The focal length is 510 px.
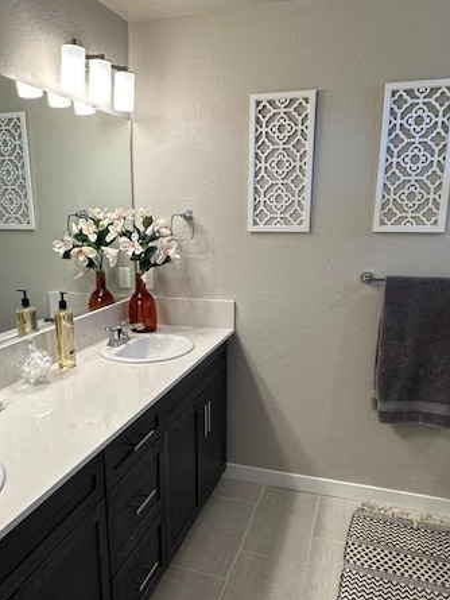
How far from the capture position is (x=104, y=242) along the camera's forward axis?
2267mm

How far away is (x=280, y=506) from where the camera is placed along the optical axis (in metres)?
2.50

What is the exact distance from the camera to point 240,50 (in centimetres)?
240

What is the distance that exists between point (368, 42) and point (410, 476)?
1.96 metres

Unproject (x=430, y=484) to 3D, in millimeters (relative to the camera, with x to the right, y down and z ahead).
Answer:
(989, 904, 2455)

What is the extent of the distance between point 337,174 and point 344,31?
57 cm

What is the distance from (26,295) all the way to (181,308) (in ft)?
2.94

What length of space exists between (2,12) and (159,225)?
1.07 m

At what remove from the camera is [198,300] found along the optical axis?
8.60 ft

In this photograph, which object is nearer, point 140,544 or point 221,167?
point 140,544

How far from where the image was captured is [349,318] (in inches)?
95.9

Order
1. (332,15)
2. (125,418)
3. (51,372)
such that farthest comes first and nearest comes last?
1. (332,15)
2. (51,372)
3. (125,418)

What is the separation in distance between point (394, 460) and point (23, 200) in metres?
2.05

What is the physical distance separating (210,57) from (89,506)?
203 cm

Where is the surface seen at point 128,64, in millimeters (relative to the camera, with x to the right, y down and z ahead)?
(-472, -1118, 2546)

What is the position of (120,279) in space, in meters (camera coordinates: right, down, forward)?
(-0.54, -0.09, 2.61)

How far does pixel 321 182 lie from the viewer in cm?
239

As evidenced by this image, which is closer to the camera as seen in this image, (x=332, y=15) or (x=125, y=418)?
(x=125, y=418)

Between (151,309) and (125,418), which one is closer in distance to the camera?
(125,418)

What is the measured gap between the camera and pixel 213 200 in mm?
2525

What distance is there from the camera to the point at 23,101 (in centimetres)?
188

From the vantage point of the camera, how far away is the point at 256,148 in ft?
7.94

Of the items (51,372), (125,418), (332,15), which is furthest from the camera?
(332,15)
